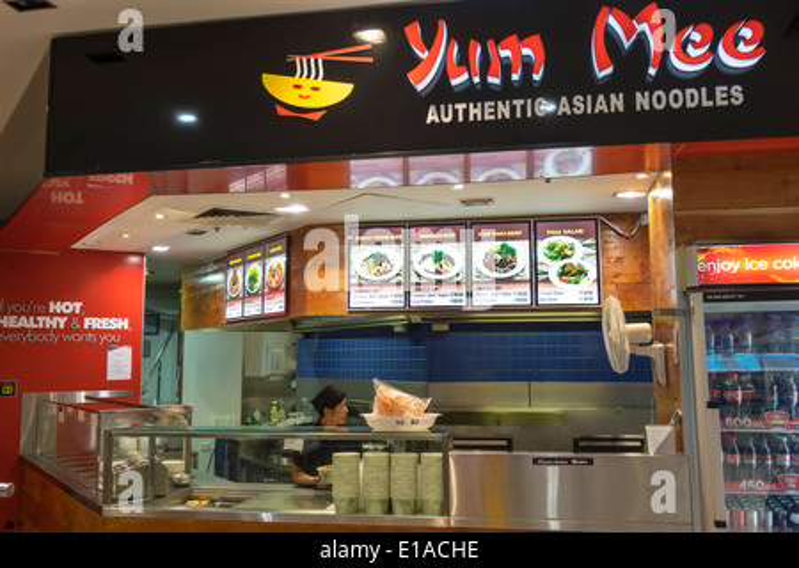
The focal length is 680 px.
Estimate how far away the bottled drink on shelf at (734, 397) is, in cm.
312.5
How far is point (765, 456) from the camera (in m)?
3.109
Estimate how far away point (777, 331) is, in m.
3.166
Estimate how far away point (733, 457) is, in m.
3.141
